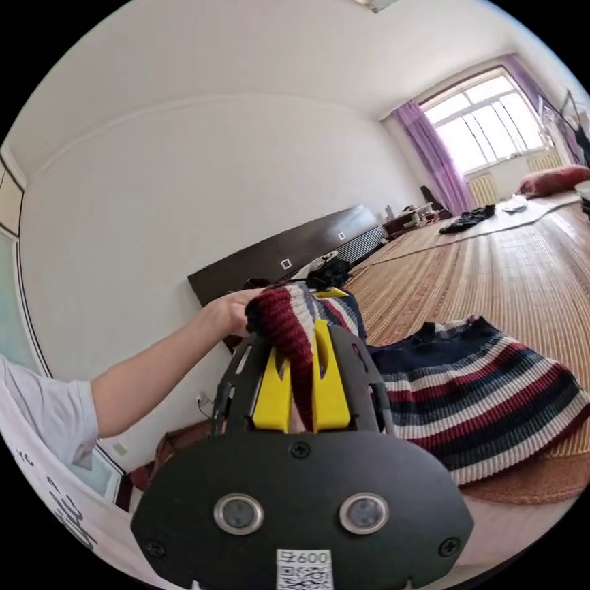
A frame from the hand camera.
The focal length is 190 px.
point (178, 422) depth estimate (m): 1.50
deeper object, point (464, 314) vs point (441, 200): point (441, 200)
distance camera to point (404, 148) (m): 3.74
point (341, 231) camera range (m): 2.50
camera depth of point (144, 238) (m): 1.51
